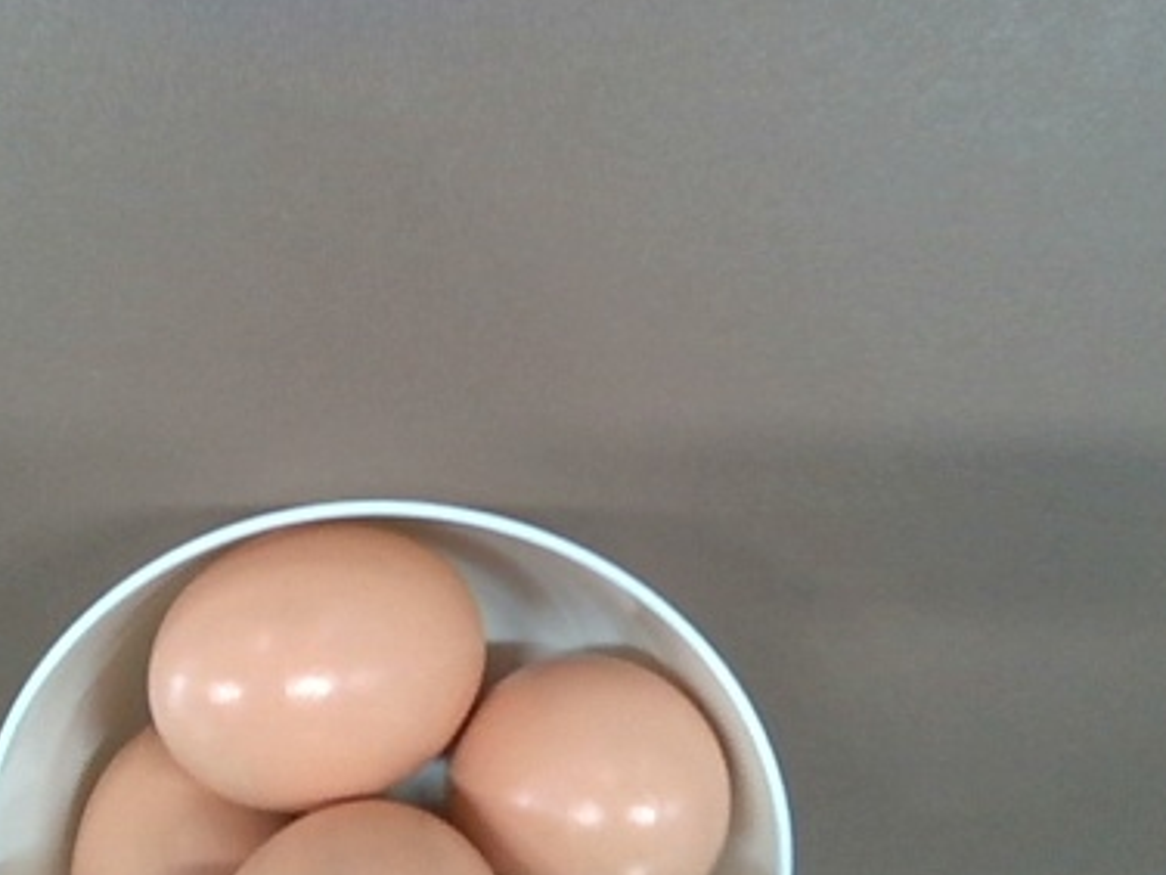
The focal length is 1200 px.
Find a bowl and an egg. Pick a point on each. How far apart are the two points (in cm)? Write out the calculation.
Bowl: at (553, 597), depth ≈ 19.1 cm
Egg: at (317, 662), depth ≈ 16.3 cm
Offset in the image plane ≈ 3.6 cm
Depth offset = 19.1 - 16.3 = 2.8 cm
Total distance = √(offset in the image plane² + depth offset²) = √(3.6² + 2.8²) = 4.6 cm
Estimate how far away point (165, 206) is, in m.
0.191
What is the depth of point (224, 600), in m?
0.164
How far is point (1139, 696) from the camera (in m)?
0.216
